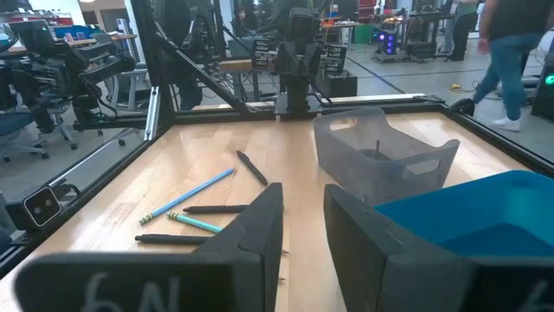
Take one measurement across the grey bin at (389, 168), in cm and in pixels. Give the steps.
Real span ≈ 20.3 cm
Edges: (314, 133), (442, 184)
Span in pixels = sqrt((442 - 314)^2 + (184 - 133)^2) = 138 px
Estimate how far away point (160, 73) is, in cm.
72.0
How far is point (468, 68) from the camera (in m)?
4.438
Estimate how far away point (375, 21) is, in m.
5.022
